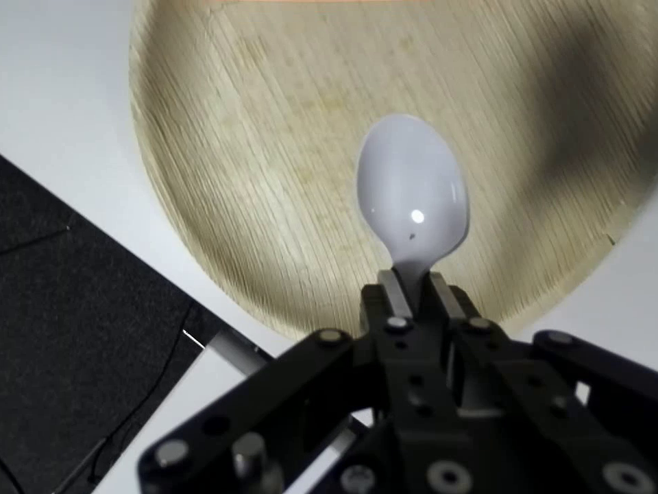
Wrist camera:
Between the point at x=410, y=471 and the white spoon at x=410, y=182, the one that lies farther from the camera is the white spoon at x=410, y=182.
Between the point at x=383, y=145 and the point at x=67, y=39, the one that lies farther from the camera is the point at x=67, y=39.
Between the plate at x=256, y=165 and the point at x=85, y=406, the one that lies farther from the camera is the point at x=85, y=406.
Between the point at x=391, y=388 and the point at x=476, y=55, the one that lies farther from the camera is the point at x=476, y=55.
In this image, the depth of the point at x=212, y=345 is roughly 31.6 cm.
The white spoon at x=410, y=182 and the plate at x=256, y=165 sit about 12.6 cm from each other.
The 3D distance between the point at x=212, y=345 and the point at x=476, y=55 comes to 23.5 cm.
